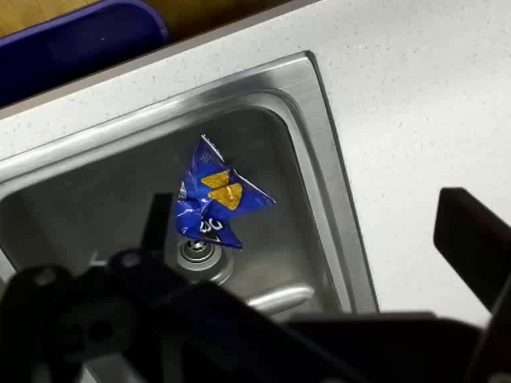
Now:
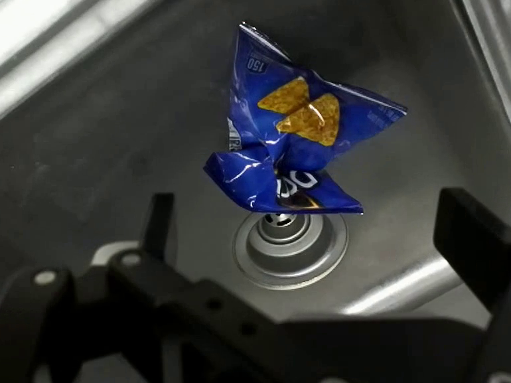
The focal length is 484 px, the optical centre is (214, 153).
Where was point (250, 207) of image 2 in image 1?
[183, 233]
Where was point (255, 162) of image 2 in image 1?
[191, 209]
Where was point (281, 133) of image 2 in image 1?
[209, 198]
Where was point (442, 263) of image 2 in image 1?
[290, 290]
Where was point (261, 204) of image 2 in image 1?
[189, 233]
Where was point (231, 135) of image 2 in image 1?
[181, 190]
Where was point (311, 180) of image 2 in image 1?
[219, 226]
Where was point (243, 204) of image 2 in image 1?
[179, 230]
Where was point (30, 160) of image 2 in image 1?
[62, 178]
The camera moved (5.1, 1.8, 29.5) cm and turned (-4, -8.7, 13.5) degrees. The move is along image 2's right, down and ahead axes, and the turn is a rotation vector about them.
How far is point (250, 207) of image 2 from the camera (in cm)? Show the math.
Same point in image 1: (183, 233)
Lens distortion: small
With the camera's turn undone = (183, 233) rotated by (4, 8.7, -13.5) degrees = (271, 196)
Disparity in x = 271 − 250 = 21 px
Pixels from centre = 271 − 214 = 57 px
Depth = (focal length × move right − pixels from centre × move ahead) ÷ disparity = (484 × 5.1 − 57 × 29.5) ÷ 21 = (2468.4 − 1681.5) ÷ 21 = 786.9 ÷ 21 = 37.5 cm
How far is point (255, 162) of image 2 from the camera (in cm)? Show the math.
Same point in image 1: (191, 209)
Lens distortion: small
With the camera's turn undone = (191, 209) rotated by (4, 8.7, -13.5) degrees = (274, 171)
Disparity in x = 274 − 255 = 19 px
Pixels from centre = 274 − 214 = 60 px
Depth = (focal length × move right − pixels from centre × move ahead) ÷ disparity = (484 × 5.1 − 60 × 29.5) ÷ 19 = (2468.4 − 1770) ÷ 19 = 698.4 ÷ 19 = 36.8 cm
